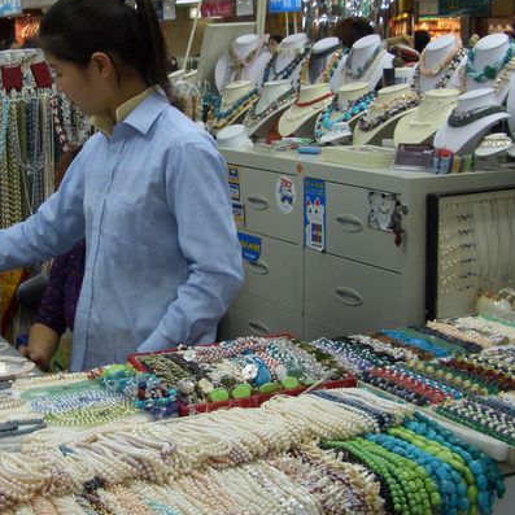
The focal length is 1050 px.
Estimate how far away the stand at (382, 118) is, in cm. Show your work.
Endpoints: (409, 85), (356, 145)
True size: about 24.6 cm
Apparent size = sqrt((409 - 356)^2 + (145 - 85)^2) = 80 px
Distance from the camera = focal length * true size / apparent size = 1050 * 24.6 / 80 = 322.9 cm
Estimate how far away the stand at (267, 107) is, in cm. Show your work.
Endpoints: (288, 79), (251, 138)
True size: about 21.8 cm
Apparent size = sqrt((288 - 251)^2 + (138 - 79)^2) = 70 px
Distance from the camera = focal length * true size / apparent size = 1050 * 21.8 / 70 = 327.0 cm
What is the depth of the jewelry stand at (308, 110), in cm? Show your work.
Endpoints: (321, 83), (288, 138)
True size: about 19.6 cm
Apparent size = sqrt((321 - 288)^2 + (138 - 83)^2) = 64 px
Distance from the camera = focal length * true size / apparent size = 1050 * 19.6 / 64 = 321.6 cm
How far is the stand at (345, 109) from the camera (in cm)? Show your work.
Endpoints: (361, 81), (323, 145)
True size: about 24.1 cm
Apparent size = sqrt((361 - 323)^2 + (145 - 81)^2) = 74 px
Distance from the camera = focal length * true size / apparent size = 1050 * 24.1 / 74 = 342.0 cm
